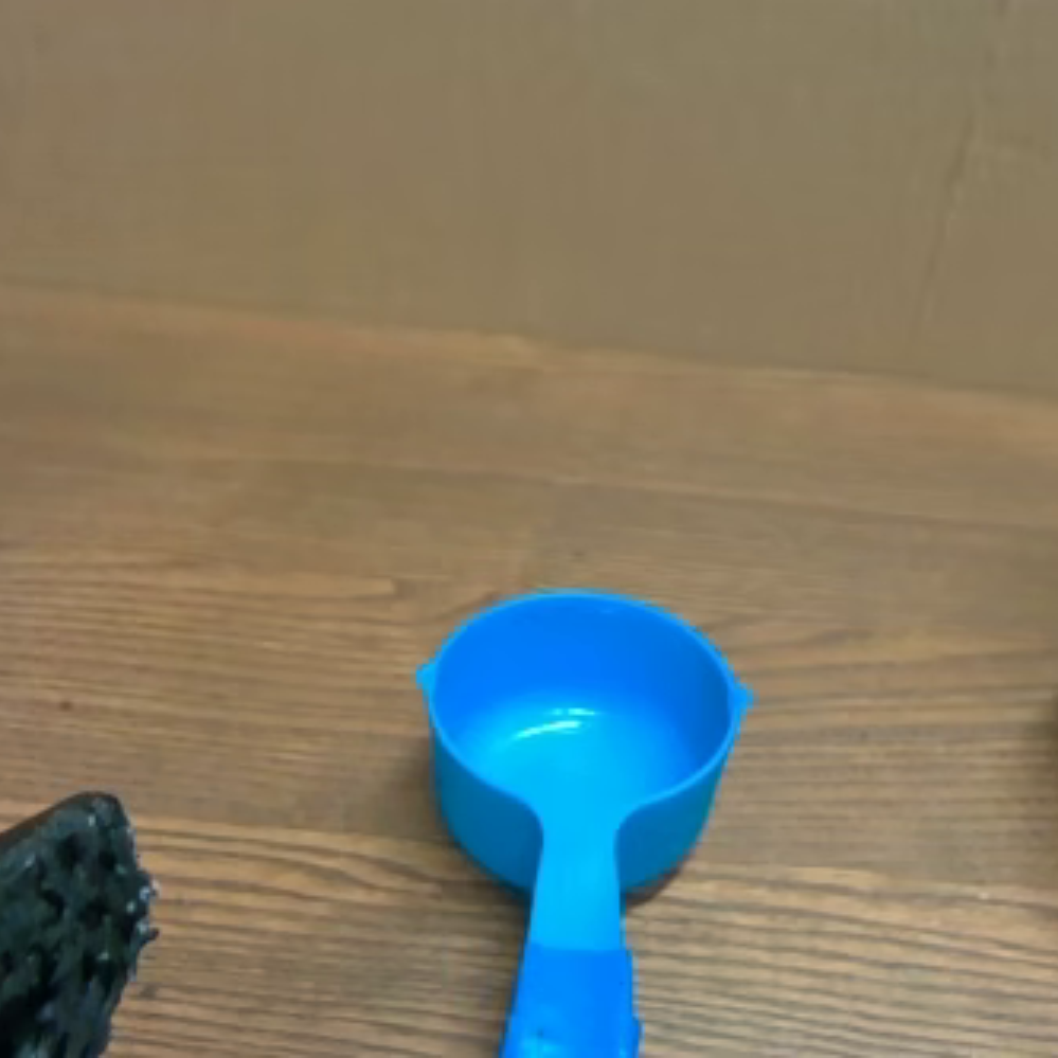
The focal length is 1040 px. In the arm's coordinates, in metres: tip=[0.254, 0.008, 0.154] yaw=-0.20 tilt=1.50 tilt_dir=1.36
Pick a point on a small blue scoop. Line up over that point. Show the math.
Small blue scoop: at (586, 697)
Spot straight below the gripper: below the picture
Offset right in the picture ≈ -0.001 m
Offset up in the picture ≈ 0.188 m
Picture right, in the arm's axes = (cos(yaw), sin(yaw)) = (cos(-0.20), sin(-0.20)) = (0.980, -0.199)
Picture up, in the arm's axes = (-sin(yaw), cos(yaw)) = (0.199, 0.980)
Move = offset right × picture right + offset up × picture up = -0.001 × (0.980, -0.199) + 0.188 × (0.199, 0.980) = (0.036, 0.184) m
New position = tip + move = (0.254, 0.008) + (0.036, 0.184) = (0.290, 0.192) m
Distance to move = √(0.036² + 0.184²) = 0.187 m
Already lined up (within 0.02 m)? 0.187 ≥ 0.02, so no
